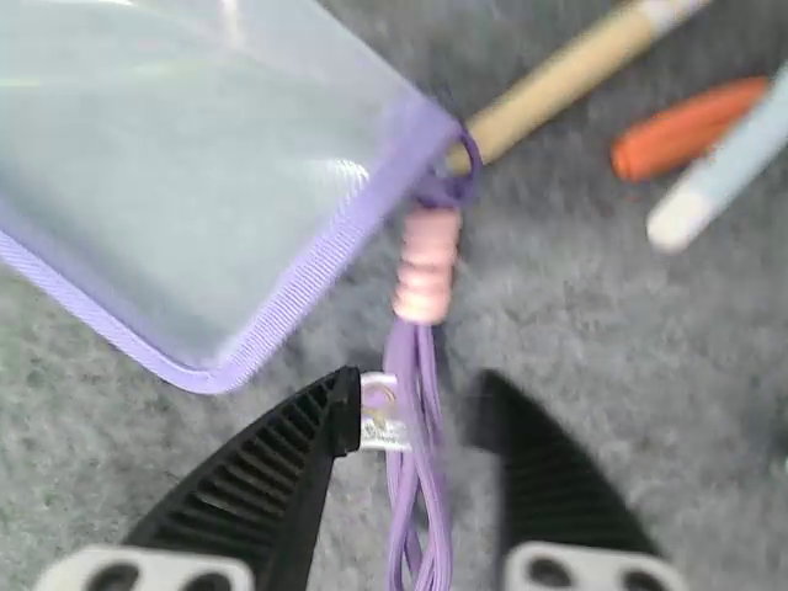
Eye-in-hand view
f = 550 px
Input: how big is the pink bead at pixel column 429, row 265 lengthwise
Roughly is fine.
Output: 4 centimeters
Input: Find the distance between the pink bead at pixel column 429, row 265 and the camera. Roughly is fine.
Output: 17 centimeters
